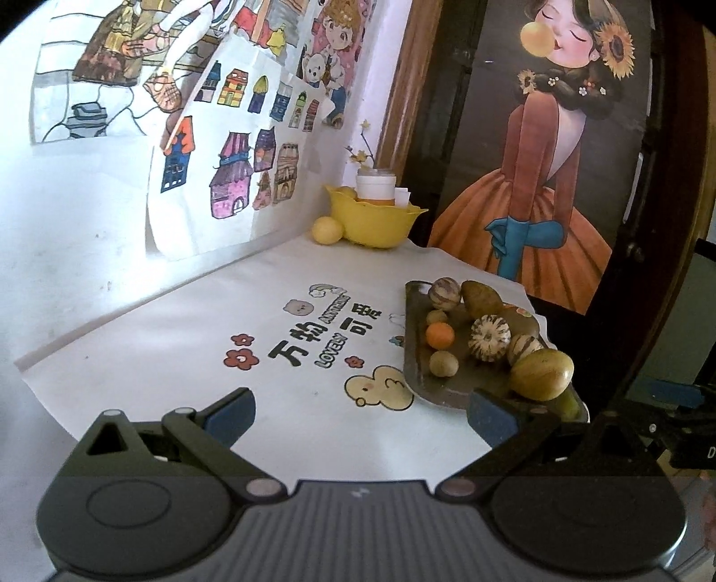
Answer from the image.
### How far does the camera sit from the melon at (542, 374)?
Approx. 28.7 cm.

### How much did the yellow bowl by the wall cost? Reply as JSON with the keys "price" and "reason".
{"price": null, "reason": "The photo shows no price for the yellow bowl, so I can't tell what it cost."}

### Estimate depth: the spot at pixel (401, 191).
Approx. 71.9 cm.

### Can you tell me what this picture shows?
A gripper faces a white-covered table with a metal tray of fruit and a yellow bowl on it, with colourful drawings on the wall and a large picture of a woman in an orange dress behind.

